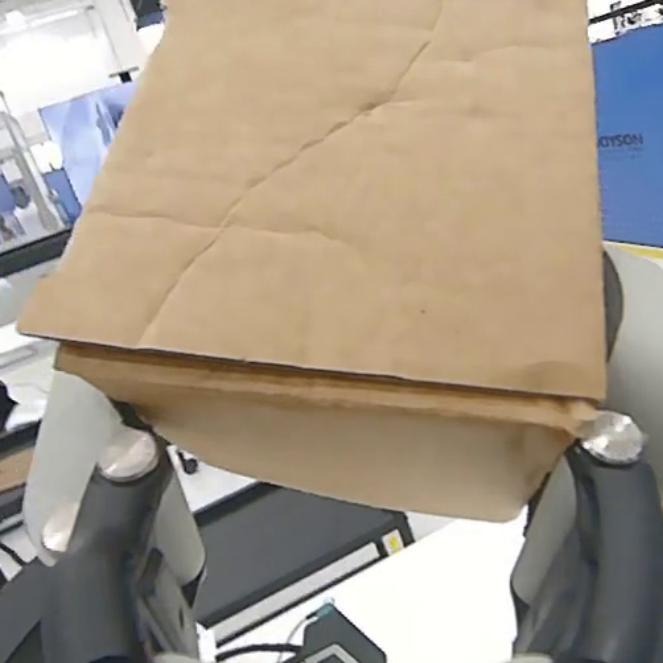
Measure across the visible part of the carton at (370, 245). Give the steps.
Real span ≈ 7.9 cm
Edge pixels: (72, 238), (603, 252)
Apparent span = √((603 − 72)² + (252 − 238)²) = 531 px
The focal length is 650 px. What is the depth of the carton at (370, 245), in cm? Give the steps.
Distance = focal length × real span / apparent span = 650 × 7.9 / 531 = 9.7 cm
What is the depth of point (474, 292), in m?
0.090
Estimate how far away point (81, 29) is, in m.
4.979
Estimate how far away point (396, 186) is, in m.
0.099
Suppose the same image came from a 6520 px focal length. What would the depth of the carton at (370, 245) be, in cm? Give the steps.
Distance = focal length × real span / apparent span = 6520 × 7.9 / 531 = 97.0 cm
